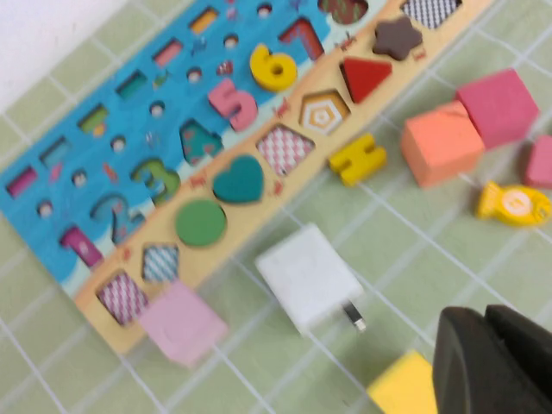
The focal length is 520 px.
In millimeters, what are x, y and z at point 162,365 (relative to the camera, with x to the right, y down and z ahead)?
(-75, 99, 341)

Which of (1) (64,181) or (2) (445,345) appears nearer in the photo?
(2) (445,345)

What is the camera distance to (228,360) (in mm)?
335

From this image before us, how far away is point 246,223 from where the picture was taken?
0.363 m

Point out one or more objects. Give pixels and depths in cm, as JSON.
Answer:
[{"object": "white block", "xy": [308, 279], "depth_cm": 31.6}, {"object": "pink cube", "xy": [181, 323], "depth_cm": 31.1}]

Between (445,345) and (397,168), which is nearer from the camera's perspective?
(445,345)

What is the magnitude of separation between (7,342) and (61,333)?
41mm

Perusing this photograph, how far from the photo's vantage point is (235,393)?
327 mm

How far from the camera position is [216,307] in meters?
0.349

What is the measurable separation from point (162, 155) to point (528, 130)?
25.8 centimetres

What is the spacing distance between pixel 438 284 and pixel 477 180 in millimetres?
75

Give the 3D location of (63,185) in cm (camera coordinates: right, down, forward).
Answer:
(-16.2, -2.0, 40.0)

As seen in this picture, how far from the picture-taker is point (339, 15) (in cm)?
41.2

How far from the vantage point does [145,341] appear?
0.349 metres

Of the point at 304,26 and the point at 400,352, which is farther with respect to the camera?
the point at 304,26

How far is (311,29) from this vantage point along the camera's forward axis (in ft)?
1.342

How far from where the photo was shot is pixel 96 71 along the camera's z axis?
17.44 inches

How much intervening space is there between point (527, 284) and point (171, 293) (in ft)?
0.708
